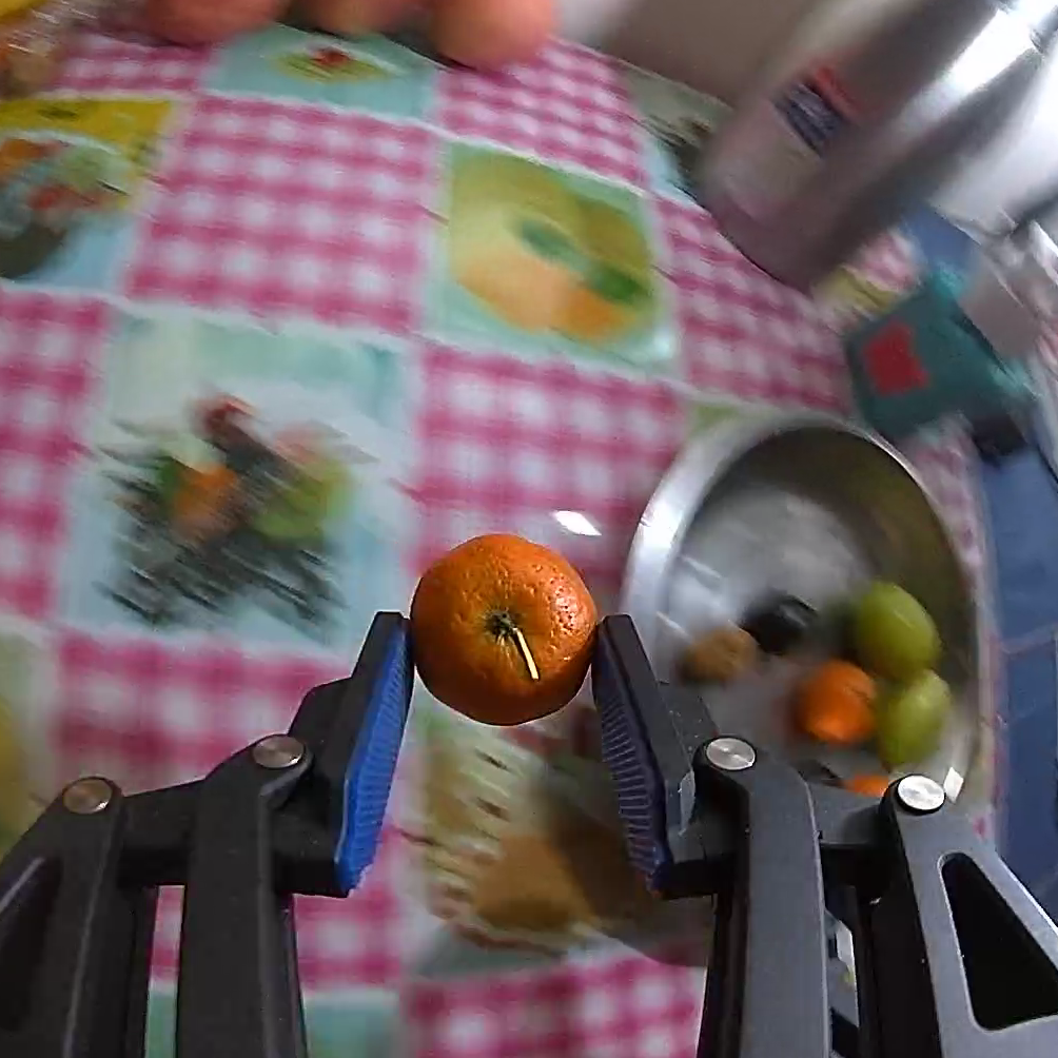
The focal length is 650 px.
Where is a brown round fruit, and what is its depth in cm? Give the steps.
Position in the image: (504, 619)
Endpoints: (482, 721), (518, 536)
Size in pixels = sqrt((518 - 482)**2 + (721 - 536)**2) = 188 px
Physical size ~ 3.6 cm
Distance = focal length * physical size / size in pixels = 650 * 3.6 / 188 = 12.4 cm
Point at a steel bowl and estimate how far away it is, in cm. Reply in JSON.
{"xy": [797, 505], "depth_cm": 29.3}
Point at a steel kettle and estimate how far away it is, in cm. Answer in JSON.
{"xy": [919, 57], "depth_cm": 21.2}
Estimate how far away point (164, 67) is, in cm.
25.8
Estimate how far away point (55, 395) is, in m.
0.199
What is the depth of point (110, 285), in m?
0.217
